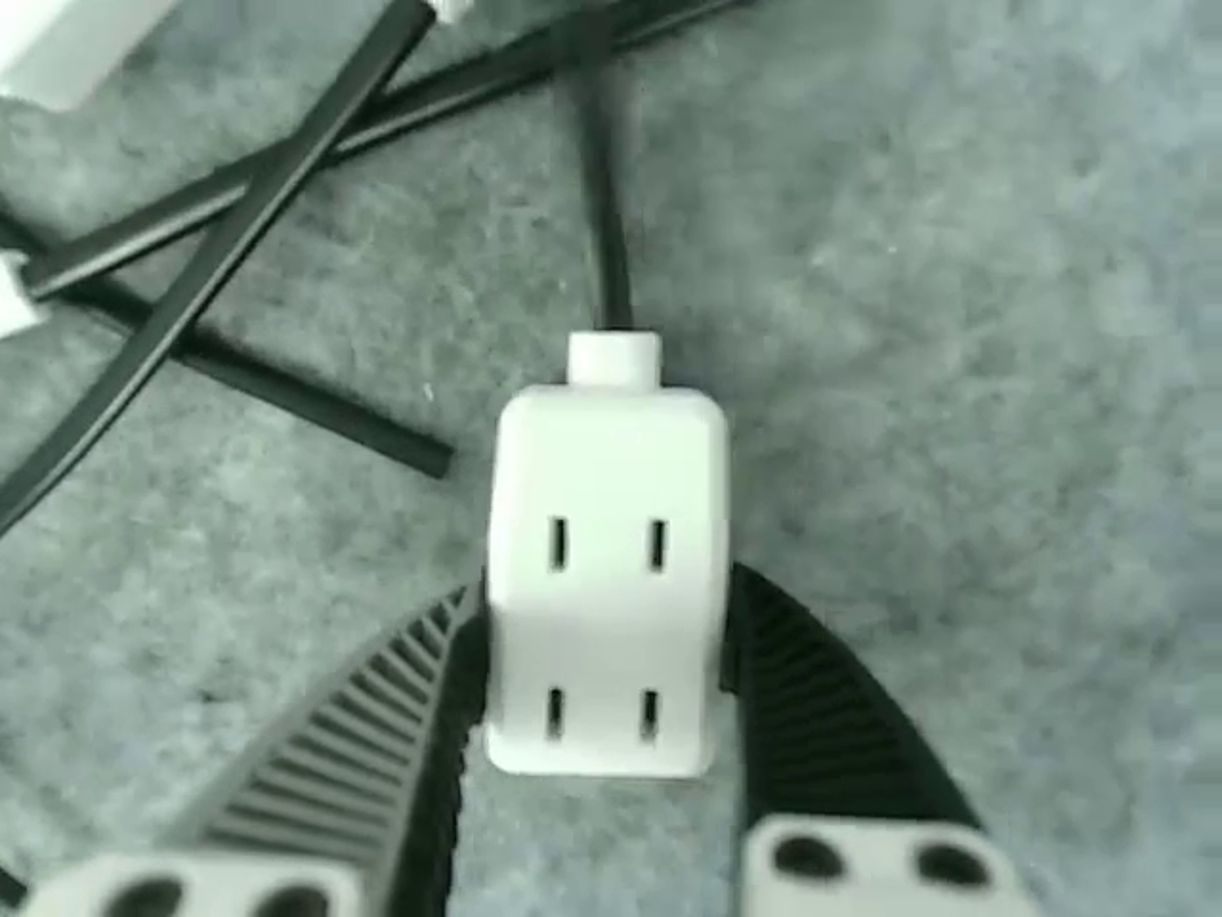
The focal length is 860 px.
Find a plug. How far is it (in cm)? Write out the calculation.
Location: (608, 526)
Edge pixels: (603, 775), (613, 334)
Span in the image = sqrt((613 - 603)^2 + (775 - 334)^2) = 441 px
Actual span: about 5.5 cm
Depth = focal length * actual span / span in the image = 860 * 5.5 / 441 = 10.7 cm
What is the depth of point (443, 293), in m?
0.12
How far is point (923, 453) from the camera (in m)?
0.12
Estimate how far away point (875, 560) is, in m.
0.13
